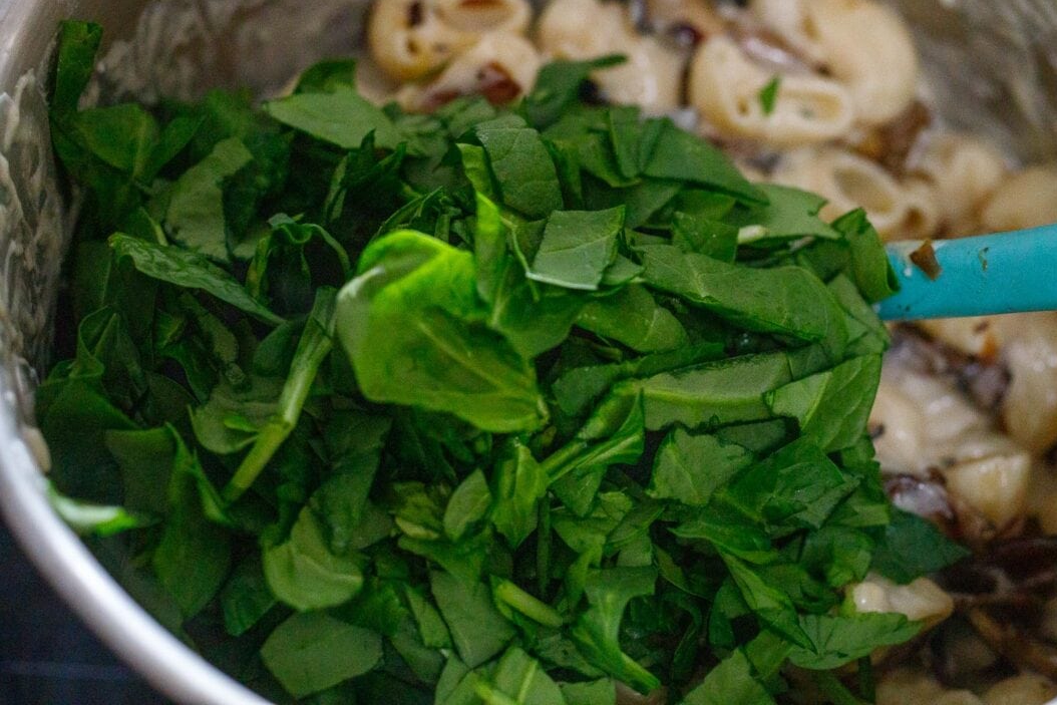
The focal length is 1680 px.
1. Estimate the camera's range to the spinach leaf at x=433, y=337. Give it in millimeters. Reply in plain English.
The spinach leaf at x=433, y=337 is at a depth of 238 mm.
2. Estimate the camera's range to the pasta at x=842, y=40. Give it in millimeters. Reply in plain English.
The pasta at x=842, y=40 is at a depth of 339 mm.
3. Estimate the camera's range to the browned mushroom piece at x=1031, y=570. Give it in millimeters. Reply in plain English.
The browned mushroom piece at x=1031, y=570 is at a depth of 301 mm.
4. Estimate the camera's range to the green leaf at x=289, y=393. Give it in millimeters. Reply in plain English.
The green leaf at x=289, y=393 is at a depth of 247 mm.
